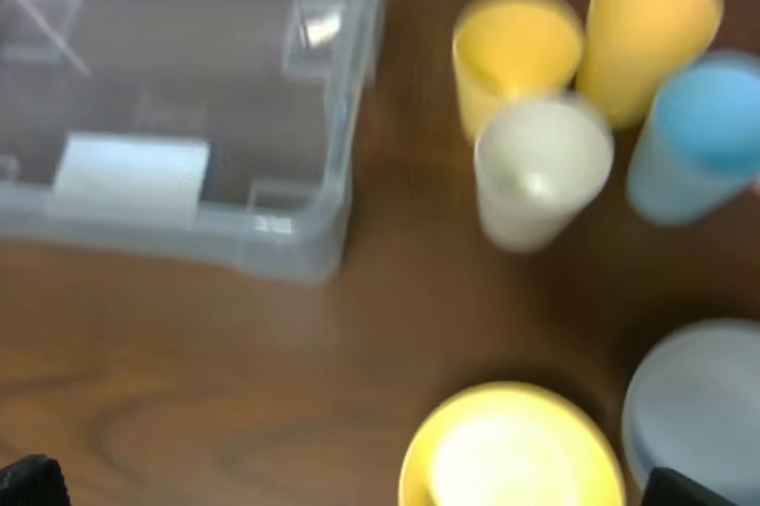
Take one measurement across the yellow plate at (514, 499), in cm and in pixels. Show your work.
True size ≈ 12.4 cm
Edges: (398, 503), (624, 503)
Size in the image = 624 - 398 = 226 px
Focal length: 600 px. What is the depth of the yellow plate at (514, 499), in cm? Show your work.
Depth = focal length × true size / size in the image = 600 × 12.4 / 226 = 32.9 cm
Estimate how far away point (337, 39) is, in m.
0.461
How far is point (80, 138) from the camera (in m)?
0.476
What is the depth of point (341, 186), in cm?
29.3
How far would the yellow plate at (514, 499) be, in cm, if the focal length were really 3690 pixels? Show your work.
Depth = focal length × true size / size in the image = 3690 × 12.4 / 226 = 202.5 cm
